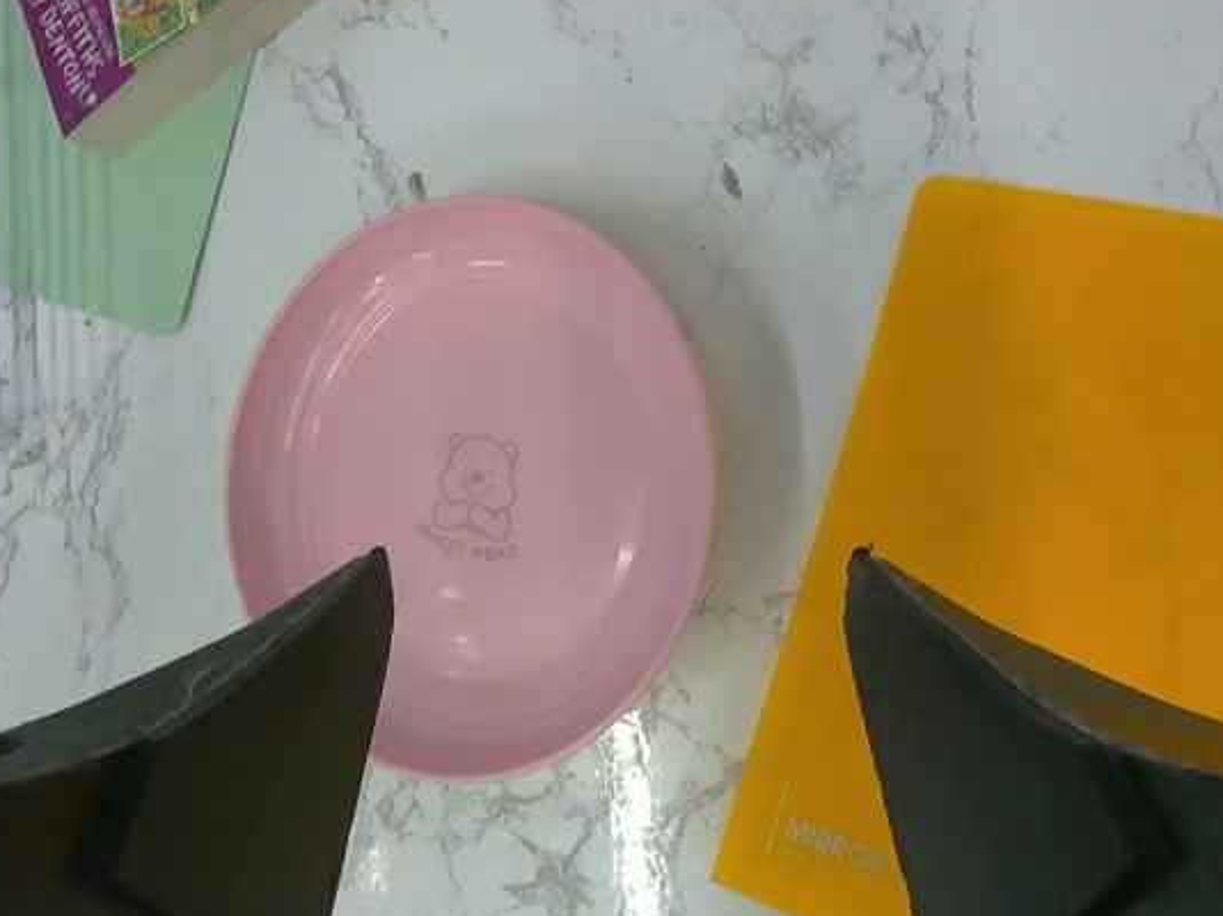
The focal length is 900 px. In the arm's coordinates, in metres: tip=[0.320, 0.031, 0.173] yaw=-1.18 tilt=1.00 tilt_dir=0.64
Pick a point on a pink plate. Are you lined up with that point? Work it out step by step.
Pink plate: pixel (472, 520)
Spot straight below the gripper: (790, 557)
Offset right in the image ~ -0.118 m
Offset up in the image ~ 0.013 m
Image right, in the arm's axes = (cos(yaw), sin(yaw)) = (cos(-1.18), sin(-1.18)) = (0.381, -0.925)
Image up, in the arm's axes = (-sin(yaw), cos(yaw)) = (0.925, 0.381)
Move = offset right * image right + offset up * image up = -0.118 * (0.381, -0.925) + 0.013 * (0.925, 0.381) = (-0.033, 0.114) m
New position = tip + move = (0.320, 0.031) + (-0.033, 0.114) = (0.287, 0.145) m
Length of the move = sqrt((-0.033)**2 + 0.114**2) = 0.119 m
Lined up (within 0.02 m)? 0.119 >= 0.02, so no
